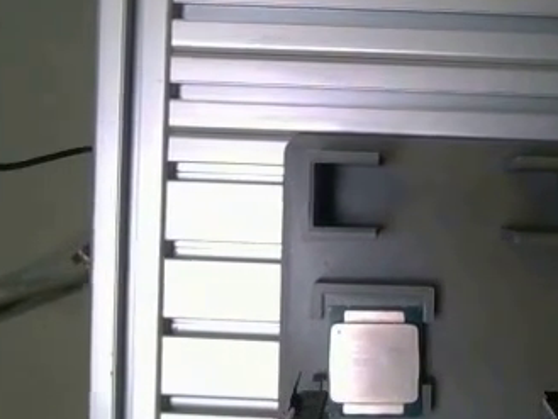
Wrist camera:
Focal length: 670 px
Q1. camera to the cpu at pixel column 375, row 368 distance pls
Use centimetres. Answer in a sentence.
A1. In this image, the depth of the cpu at pixel column 375, row 368 is roughly 31.2 centimetres.

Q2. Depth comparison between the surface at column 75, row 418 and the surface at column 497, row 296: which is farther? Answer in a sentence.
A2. Of the surface at column 75, row 418 and the surface at column 497, row 296, the one farther from the camera is the surface at column 75, row 418.

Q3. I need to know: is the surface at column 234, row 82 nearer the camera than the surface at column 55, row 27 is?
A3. Yes

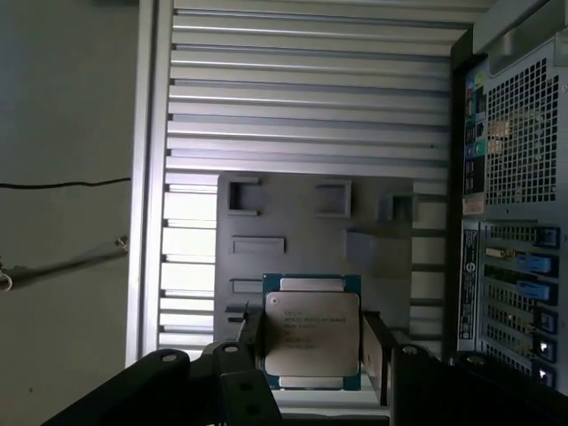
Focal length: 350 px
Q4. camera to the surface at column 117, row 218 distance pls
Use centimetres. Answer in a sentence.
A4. In this image, the depth of the surface at column 117, row 218 is roughly 121.1 centimetres.

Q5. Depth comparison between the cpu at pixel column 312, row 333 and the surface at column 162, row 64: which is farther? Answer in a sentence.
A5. Of the cpu at pixel column 312, row 333 and the surface at column 162, row 64, the one farther from the camera is the surface at column 162, row 64.

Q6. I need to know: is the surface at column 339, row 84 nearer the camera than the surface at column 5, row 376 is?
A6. Yes

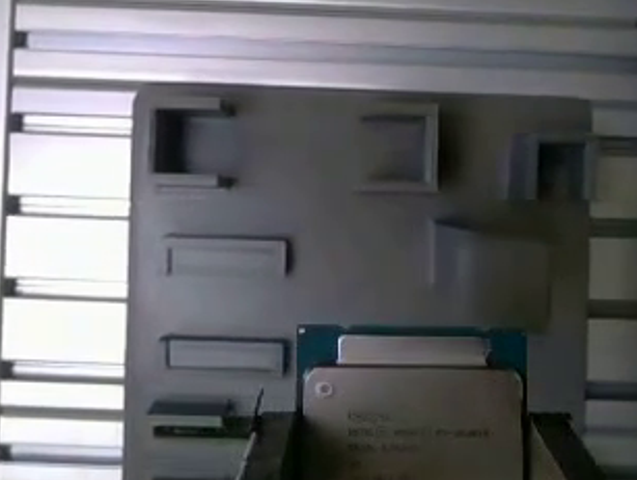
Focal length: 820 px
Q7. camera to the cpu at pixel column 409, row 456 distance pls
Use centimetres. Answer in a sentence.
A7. In this image, the depth of the cpu at pixel column 409, row 456 is roughly 15.9 centimetres.

